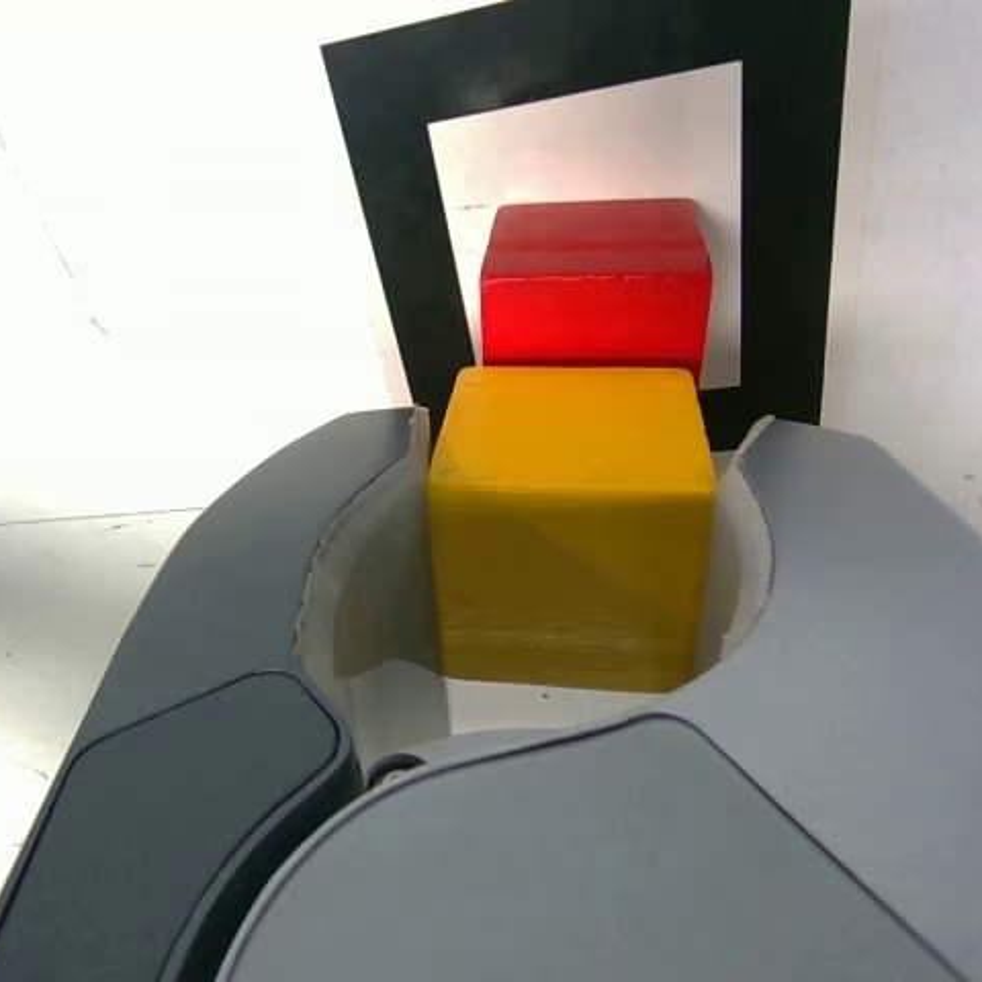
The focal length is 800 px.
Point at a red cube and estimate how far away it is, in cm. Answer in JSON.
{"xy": [598, 285], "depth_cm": 13.9}
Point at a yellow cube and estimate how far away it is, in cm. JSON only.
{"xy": [573, 522], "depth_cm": 11.0}
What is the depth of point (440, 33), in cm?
15.4
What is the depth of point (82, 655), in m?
0.292
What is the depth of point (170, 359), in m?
0.208
